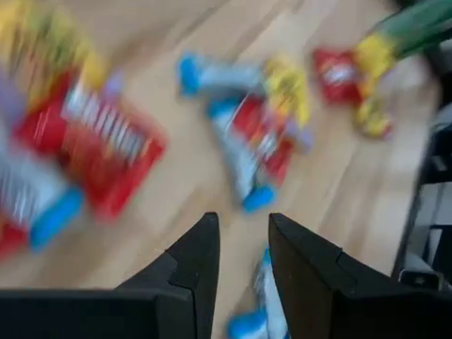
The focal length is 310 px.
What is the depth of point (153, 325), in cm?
3.6
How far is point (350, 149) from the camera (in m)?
0.364
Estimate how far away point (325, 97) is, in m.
0.350
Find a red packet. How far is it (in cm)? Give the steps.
Pixel: (337, 72)
Edges: (334, 51), (339, 102)
Size in pixels = √((339 - 334)² + (102 - 51)²) = 51 px
Actual size ≈ 6.2 cm
Distance = focal length · actual size / size in pixels = 310 · 6.2 / 51 = 37.7 cm
